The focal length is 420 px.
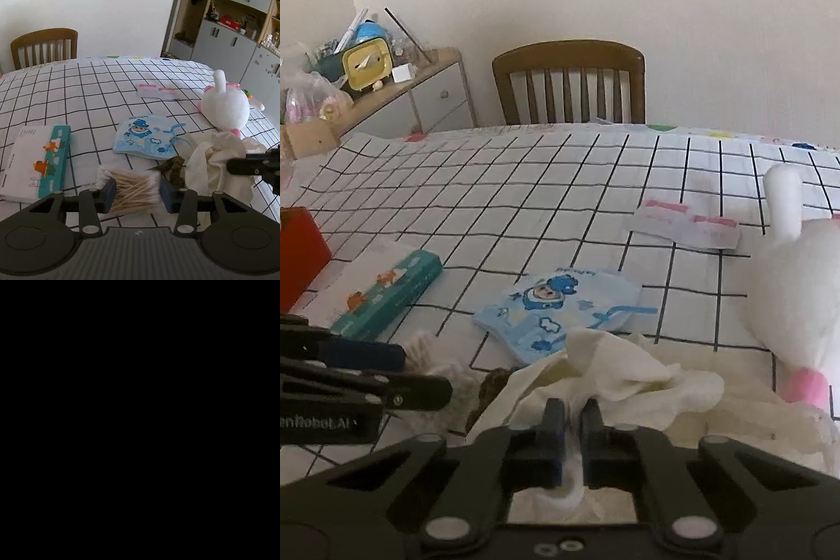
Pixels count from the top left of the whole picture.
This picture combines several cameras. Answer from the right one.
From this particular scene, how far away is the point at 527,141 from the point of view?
526 mm

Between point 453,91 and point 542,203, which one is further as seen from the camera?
point 453,91

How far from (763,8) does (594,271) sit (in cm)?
102.1

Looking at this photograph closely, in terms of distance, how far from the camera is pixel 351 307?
297 millimetres

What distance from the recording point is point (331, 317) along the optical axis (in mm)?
293

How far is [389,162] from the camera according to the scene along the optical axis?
22.40 inches

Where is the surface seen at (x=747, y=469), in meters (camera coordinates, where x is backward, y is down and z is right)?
(-0.073, 0.038, 0.038)

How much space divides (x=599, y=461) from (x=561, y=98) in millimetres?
1187

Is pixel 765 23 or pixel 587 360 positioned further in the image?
pixel 765 23

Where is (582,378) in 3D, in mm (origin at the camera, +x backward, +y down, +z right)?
(-142, 34, 8)

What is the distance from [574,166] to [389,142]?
360 mm

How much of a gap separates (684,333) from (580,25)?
1.060m

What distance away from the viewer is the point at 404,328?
0.302m

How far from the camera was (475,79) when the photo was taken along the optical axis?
3.896 ft

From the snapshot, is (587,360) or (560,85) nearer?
(587,360)

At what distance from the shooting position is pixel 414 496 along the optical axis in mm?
65

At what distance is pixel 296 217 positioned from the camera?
355mm
